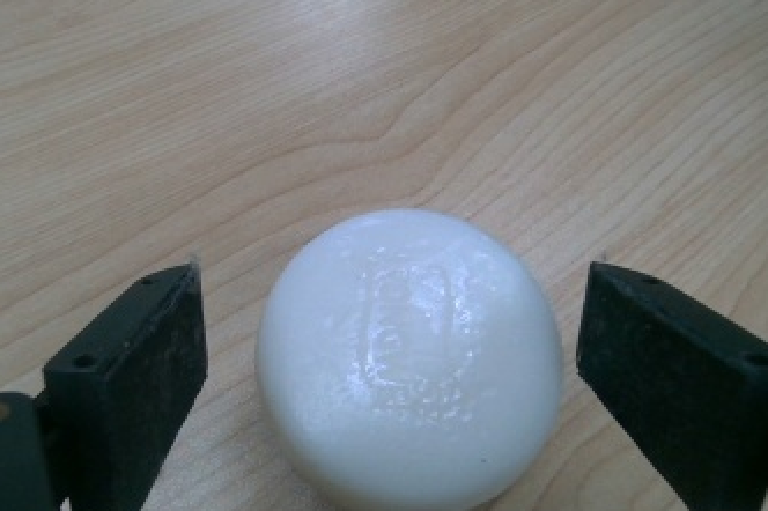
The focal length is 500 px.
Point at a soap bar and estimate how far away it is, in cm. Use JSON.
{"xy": [410, 350], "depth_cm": 9.8}
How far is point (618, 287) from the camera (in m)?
0.086
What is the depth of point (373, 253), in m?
0.109
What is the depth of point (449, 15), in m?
0.195
